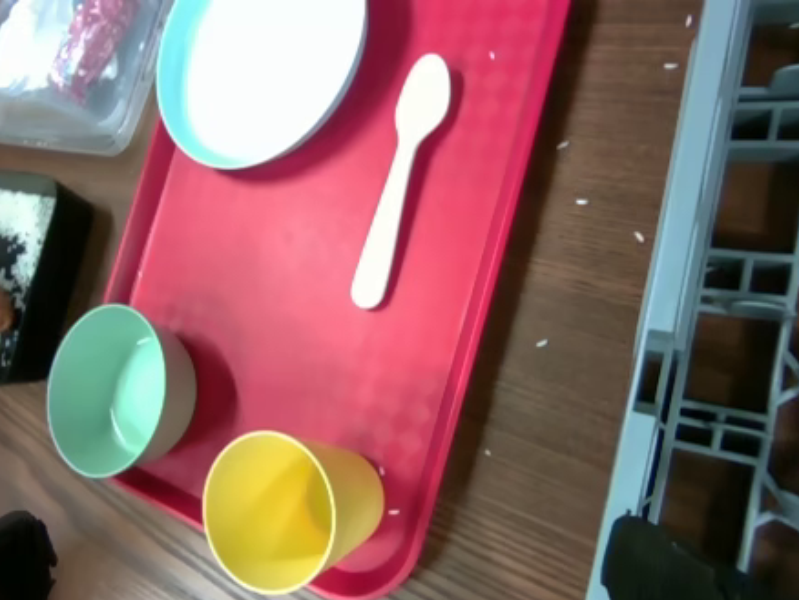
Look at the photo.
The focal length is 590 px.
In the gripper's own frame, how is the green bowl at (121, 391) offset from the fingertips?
left 15.8 cm / down 16.1 cm / forward 31.8 cm
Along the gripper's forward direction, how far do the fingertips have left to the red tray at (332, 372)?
around 25.6 cm
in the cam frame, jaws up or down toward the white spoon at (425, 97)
up
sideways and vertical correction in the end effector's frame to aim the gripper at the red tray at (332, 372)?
right 0.4 cm / down 11.0 cm
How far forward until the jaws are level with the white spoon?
around 31.6 cm
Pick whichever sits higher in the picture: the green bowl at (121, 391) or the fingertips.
the green bowl at (121, 391)
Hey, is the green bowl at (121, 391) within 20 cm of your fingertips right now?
no
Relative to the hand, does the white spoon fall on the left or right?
right
